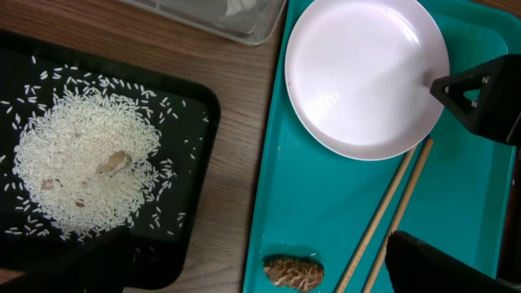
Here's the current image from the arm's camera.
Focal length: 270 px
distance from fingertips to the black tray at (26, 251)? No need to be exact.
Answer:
The gap is 27 centimetres.
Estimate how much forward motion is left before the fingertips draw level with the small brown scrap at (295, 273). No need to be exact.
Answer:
Approximately 11 centimetres.
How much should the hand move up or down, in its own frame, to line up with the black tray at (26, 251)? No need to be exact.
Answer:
The gripper's vertical error to the black tray at (26, 251), expressed in its own frame, is 12 centimetres down.
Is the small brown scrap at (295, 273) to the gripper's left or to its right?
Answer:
Should be right.
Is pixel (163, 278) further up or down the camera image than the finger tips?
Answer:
In the camera image, pixel (163, 278) appears further down.
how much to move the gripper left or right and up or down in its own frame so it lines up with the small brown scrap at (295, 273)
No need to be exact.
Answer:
Move the gripper 4 centimetres to the right and 16 centimetres down.
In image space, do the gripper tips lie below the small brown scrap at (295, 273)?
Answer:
No.
